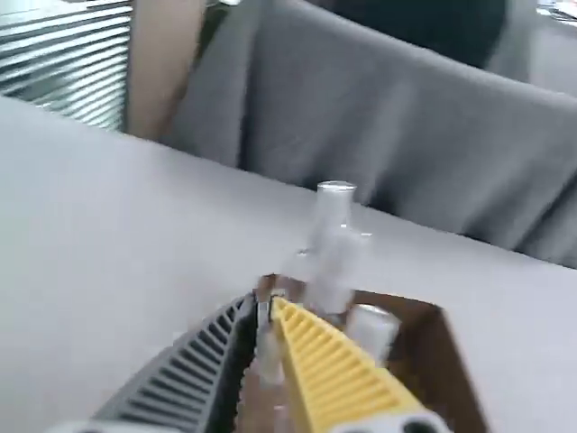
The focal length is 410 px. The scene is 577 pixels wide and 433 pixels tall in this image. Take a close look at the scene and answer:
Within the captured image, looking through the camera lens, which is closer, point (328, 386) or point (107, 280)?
point (328, 386)

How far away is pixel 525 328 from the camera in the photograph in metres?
0.465

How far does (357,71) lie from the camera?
1.629 feet

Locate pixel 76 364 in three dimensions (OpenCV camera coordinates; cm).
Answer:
(-16.3, 11.2, 31.1)

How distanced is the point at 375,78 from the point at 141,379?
47.6cm

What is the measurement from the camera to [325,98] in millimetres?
530

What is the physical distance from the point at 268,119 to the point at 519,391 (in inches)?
17.39

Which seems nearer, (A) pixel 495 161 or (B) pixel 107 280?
(B) pixel 107 280

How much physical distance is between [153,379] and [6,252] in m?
0.375

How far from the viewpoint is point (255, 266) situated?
0.434 m

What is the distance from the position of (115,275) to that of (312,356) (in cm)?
33.1

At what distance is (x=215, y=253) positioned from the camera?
0.436 meters

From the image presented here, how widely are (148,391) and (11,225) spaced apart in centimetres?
41.3

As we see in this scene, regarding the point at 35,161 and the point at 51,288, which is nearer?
the point at 51,288

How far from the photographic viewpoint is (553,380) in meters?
0.412

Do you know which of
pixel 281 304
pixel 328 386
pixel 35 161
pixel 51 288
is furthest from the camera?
pixel 35 161

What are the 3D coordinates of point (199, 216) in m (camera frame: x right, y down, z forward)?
(-0.106, -0.002, 0.478)

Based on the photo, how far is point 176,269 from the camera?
0.407 m

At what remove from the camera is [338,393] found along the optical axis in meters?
0.089

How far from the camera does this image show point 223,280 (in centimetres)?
41.0

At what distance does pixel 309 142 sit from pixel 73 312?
369 millimetres

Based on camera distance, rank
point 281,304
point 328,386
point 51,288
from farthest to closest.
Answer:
point 51,288 > point 281,304 > point 328,386

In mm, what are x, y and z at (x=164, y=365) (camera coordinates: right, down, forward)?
(-28, 33, 92)
